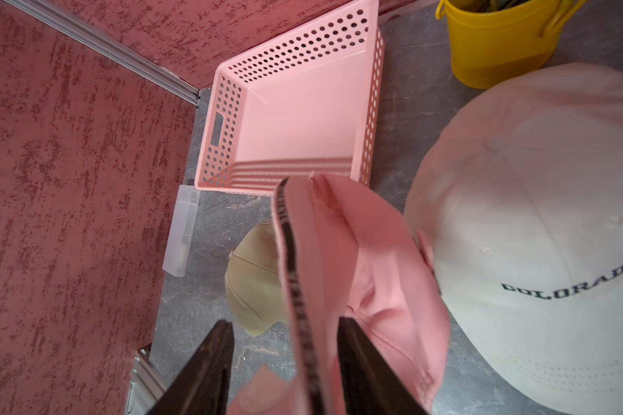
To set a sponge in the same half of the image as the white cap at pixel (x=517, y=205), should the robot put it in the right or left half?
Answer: Right
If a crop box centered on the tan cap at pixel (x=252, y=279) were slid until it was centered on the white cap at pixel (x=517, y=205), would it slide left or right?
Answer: Right
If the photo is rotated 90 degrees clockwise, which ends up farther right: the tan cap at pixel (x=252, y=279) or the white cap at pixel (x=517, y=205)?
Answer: The white cap
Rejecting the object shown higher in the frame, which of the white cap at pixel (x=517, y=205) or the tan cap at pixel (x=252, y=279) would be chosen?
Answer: The tan cap
